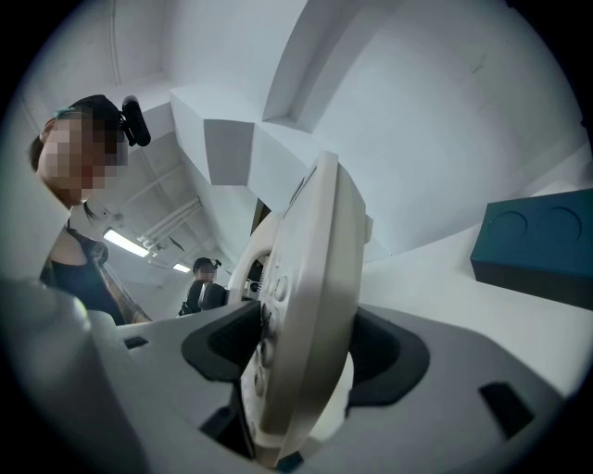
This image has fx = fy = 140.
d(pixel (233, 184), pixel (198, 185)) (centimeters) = 156.4
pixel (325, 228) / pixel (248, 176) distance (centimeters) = 77.1
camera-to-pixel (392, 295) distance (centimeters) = 32.6
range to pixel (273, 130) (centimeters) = 46.7
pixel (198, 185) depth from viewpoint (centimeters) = 179.6
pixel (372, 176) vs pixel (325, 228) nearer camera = pixel (325, 228)
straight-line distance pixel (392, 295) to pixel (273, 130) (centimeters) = 68.1
